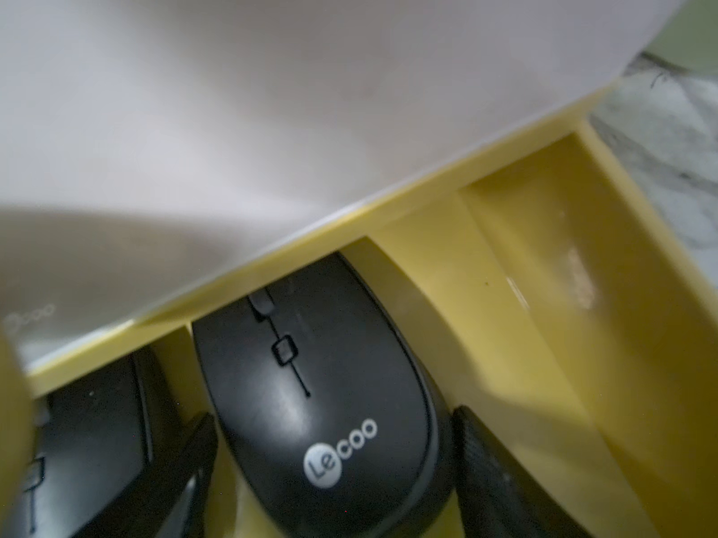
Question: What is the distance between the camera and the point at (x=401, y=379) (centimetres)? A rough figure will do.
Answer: 9 cm

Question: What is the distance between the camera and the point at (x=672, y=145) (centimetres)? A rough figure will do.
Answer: 13 cm

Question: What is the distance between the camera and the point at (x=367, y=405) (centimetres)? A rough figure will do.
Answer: 9 cm

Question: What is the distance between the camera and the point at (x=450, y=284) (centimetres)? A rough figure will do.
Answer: 12 cm

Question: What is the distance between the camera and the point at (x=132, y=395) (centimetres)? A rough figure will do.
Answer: 8 cm

